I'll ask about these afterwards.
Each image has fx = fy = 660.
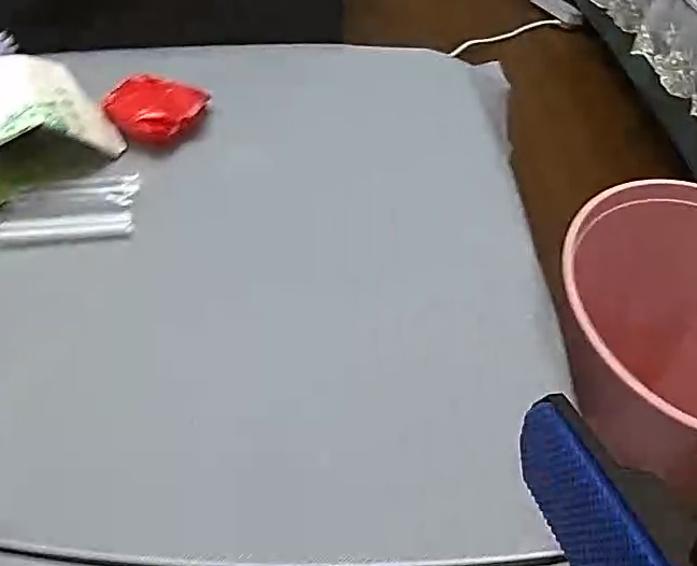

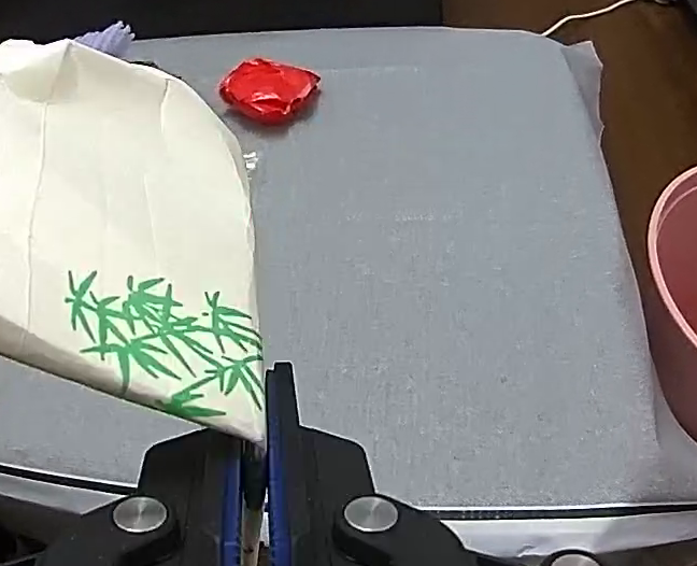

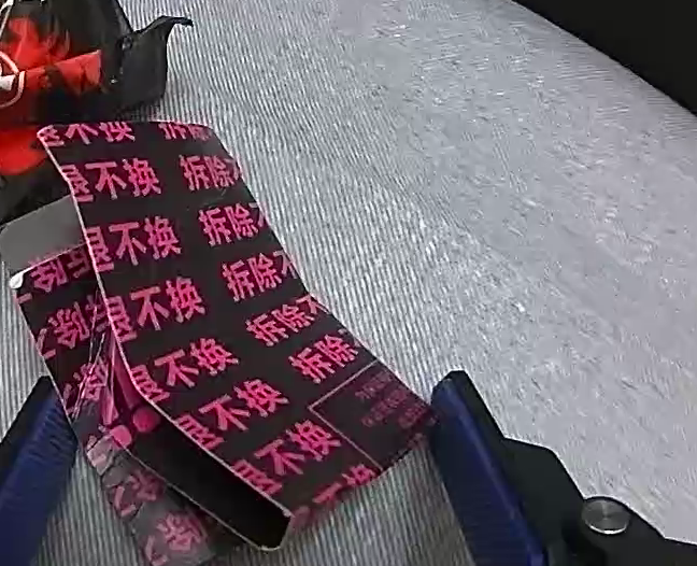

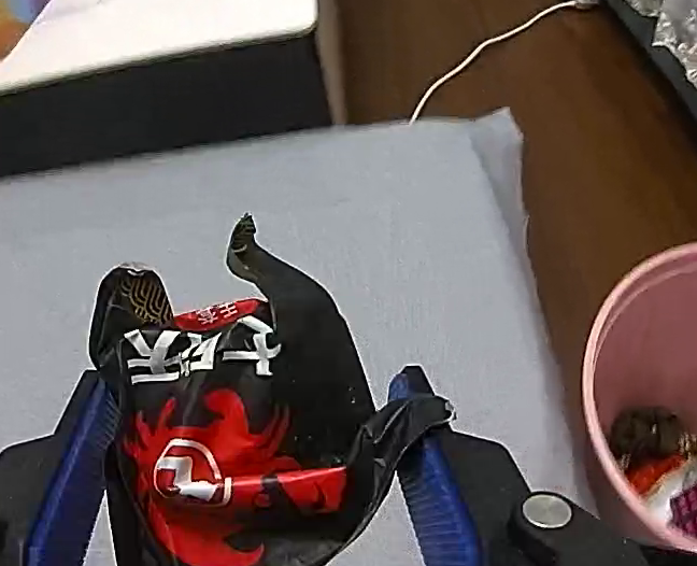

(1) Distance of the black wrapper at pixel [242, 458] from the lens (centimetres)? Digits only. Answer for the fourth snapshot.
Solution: 10.6
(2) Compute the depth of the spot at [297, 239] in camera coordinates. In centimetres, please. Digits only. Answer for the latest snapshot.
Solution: 46.2
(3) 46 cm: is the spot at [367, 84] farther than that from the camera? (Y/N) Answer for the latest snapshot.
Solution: Y
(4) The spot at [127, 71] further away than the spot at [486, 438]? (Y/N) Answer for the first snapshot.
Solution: Y
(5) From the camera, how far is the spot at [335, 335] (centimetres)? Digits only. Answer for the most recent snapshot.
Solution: 12.0
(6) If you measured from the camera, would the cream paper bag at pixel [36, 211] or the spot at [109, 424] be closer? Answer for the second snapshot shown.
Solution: cream paper bag at pixel [36, 211]
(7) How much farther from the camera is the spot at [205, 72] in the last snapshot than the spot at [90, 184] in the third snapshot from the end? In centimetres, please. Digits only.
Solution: 39.3
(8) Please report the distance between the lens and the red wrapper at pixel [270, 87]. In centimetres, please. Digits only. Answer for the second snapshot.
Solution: 50.3
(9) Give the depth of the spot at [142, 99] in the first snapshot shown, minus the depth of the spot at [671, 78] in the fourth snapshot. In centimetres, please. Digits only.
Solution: -46.0
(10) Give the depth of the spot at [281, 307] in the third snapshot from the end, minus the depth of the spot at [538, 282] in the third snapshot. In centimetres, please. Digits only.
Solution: 24.2
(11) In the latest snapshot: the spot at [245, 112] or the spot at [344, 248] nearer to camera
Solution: spot at [344, 248]
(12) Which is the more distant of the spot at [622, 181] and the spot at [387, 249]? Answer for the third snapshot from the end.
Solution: spot at [622, 181]
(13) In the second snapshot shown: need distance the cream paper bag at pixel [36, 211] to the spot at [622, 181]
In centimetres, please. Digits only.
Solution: 92.5
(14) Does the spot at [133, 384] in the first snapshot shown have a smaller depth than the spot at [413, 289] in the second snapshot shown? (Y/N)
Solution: Y
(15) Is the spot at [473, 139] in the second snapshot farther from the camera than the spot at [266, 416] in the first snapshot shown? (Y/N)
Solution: Y
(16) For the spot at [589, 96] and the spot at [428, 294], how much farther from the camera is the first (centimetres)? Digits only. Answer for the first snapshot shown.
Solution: 76.5
